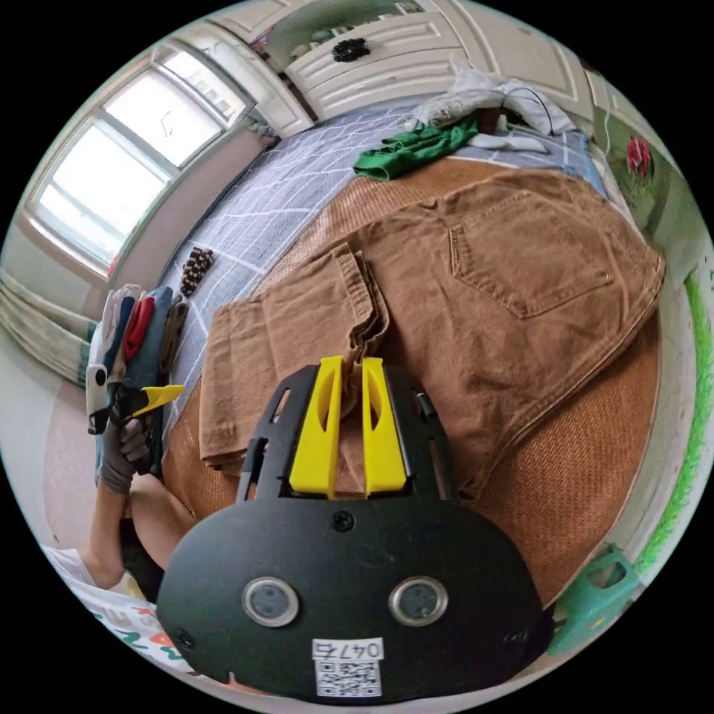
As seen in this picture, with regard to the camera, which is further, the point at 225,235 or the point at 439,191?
the point at 225,235

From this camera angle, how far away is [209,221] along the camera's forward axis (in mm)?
1032

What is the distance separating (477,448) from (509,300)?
0.15m

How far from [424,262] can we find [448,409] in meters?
0.18

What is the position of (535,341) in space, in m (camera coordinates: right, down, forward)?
(0.168, -0.019, 0.156)

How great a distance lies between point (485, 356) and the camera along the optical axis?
170 mm

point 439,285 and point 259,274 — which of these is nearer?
point 439,285

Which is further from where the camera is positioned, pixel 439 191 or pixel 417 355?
pixel 439 191

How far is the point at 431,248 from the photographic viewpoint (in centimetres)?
24.4

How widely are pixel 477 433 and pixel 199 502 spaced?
1.543 ft

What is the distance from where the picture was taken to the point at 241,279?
45.6cm

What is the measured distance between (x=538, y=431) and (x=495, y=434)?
0.05 m

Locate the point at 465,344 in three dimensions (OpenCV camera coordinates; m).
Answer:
(0.101, -0.017, 0.182)

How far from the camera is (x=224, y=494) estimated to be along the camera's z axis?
25.9cm

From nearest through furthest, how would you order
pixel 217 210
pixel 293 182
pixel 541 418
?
1. pixel 541 418
2. pixel 293 182
3. pixel 217 210

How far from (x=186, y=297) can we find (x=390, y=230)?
0.75 m

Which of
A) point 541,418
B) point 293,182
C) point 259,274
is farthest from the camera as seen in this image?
point 293,182

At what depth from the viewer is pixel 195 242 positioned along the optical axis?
3.172 feet

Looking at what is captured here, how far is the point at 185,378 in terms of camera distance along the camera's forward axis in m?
0.41

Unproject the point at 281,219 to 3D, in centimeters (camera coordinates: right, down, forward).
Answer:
(-22.2, -40.6, 49.4)

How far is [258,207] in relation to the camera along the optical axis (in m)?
0.64

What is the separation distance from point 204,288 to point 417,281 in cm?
67.8

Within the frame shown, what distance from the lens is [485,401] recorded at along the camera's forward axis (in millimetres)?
159
